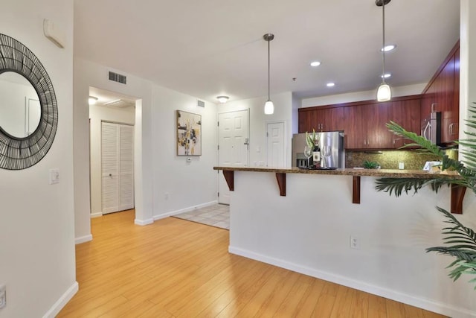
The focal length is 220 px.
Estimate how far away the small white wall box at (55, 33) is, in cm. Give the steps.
Endpoints: (43, 19), (64, 48)
True size ≈ 28.0 cm
Size in pixels = √((64 - 43)² + (48 - 19)²) = 36 px
Depth = focal length · true size / size in pixels = 220 · 28.0 / 36 = 171.1 cm
